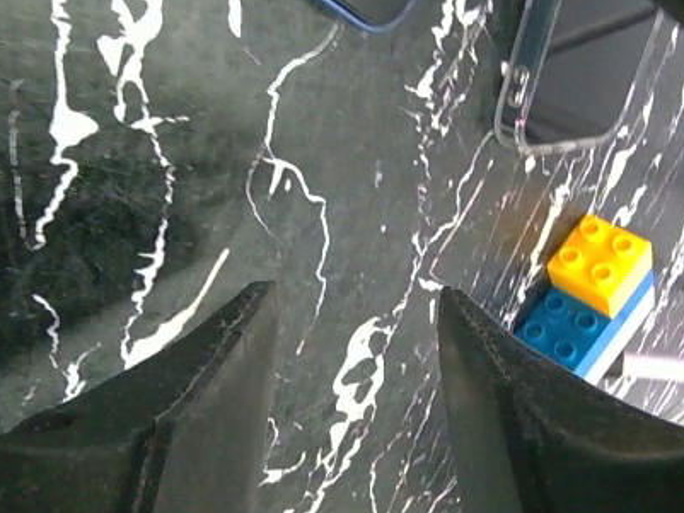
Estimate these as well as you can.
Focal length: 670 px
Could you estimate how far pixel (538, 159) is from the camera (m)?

roughly 0.246 metres

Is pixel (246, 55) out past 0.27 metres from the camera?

no

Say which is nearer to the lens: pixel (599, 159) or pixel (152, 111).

pixel (152, 111)

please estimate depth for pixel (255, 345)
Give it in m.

roughly 0.119 metres

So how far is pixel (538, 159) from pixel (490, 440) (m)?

roughly 0.178 metres

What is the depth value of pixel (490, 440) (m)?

roughly 0.087 metres

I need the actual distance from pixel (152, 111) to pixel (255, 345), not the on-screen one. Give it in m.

roughly 0.051 metres

